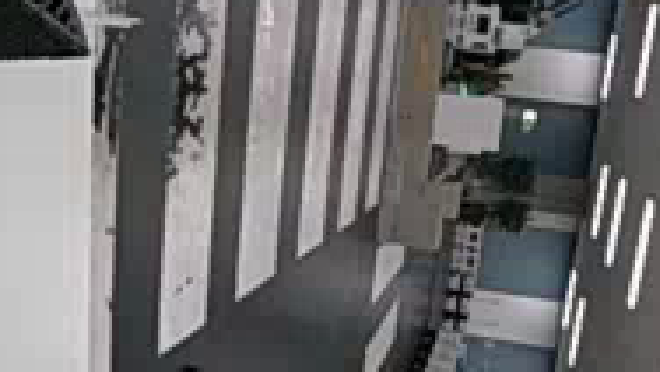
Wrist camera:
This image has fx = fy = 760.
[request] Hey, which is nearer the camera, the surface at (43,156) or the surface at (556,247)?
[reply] surface at (43,156)
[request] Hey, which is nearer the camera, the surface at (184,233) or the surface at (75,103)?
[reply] surface at (75,103)
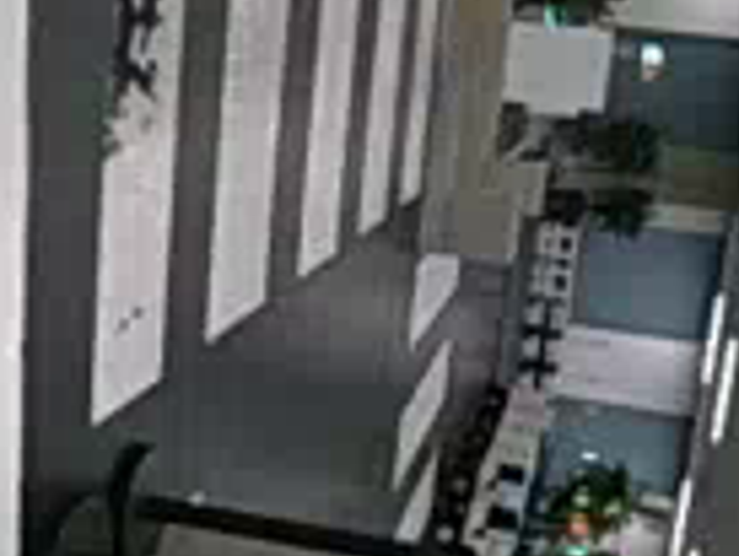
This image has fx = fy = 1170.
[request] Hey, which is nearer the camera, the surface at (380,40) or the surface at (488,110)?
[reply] surface at (380,40)
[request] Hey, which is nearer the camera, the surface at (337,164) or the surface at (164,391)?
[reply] surface at (164,391)
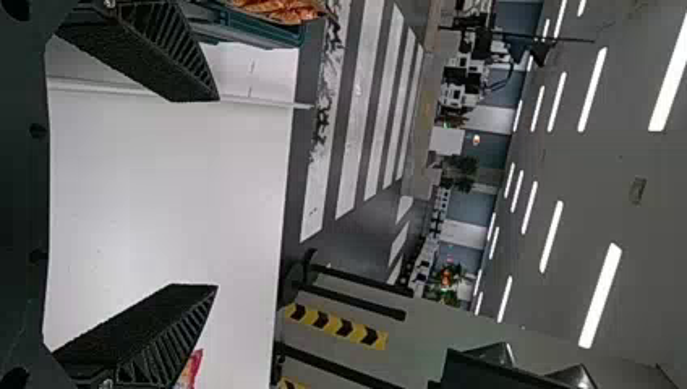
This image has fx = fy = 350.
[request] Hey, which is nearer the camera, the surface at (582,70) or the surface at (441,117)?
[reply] surface at (582,70)
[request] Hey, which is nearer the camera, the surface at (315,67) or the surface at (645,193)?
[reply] surface at (315,67)
